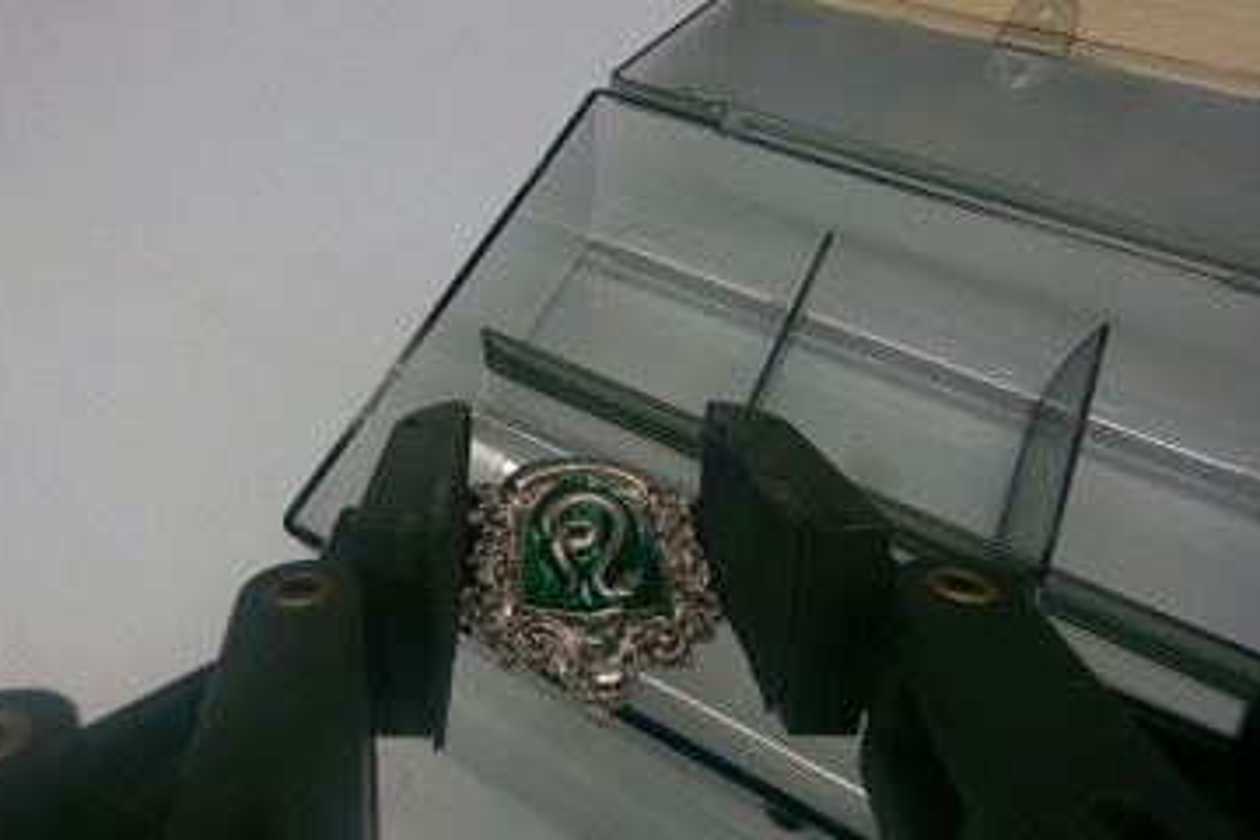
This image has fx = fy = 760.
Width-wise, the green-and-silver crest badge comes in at 3 cm.
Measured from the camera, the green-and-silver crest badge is 9 cm away.
